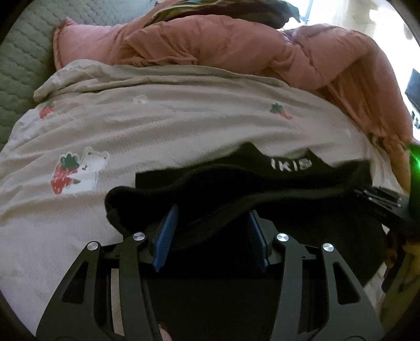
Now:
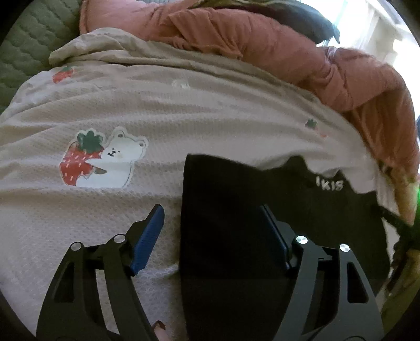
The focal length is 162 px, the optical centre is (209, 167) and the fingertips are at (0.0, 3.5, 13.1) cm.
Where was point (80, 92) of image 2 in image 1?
[61, 124]
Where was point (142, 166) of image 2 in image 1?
[103, 173]
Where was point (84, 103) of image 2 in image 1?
[64, 132]
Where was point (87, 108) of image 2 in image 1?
[66, 135]
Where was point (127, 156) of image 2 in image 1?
[95, 167]
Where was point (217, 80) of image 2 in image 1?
[175, 88]
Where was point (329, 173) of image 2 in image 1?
[294, 154]
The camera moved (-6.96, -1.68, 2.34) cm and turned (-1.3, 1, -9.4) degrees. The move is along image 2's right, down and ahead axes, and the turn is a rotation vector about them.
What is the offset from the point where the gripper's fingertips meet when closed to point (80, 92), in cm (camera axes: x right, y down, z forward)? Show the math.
In image 1: (61, 124)
Lens distortion: too large to triangulate
Depth by eye ≈ 16.8 cm
Right of the camera ≈ -19.6 cm
Down from the camera ≈ -11.3 cm
Offset = (right, down, depth) - fingertips = (-19.6, -11.3, 16.8) - (0.0, 3.5, 13.1) = (-19.6, -14.8, 3.7) cm
Would closing now pinch that exact spot? no
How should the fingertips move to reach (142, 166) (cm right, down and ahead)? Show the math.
In image 1: (103, 173)
Lens distortion: too large to triangulate
Depth by eye ≈ 14.7 cm
Right of the camera ≈ -6.4 cm
Down from the camera ≈ -0.1 cm
Offset = (right, down, depth) - fingertips = (-6.4, -0.1, 14.7) - (0.0, 3.5, 13.1) = (-6.4, -3.6, 1.6) cm
Would closing now pinch that exact spot? no
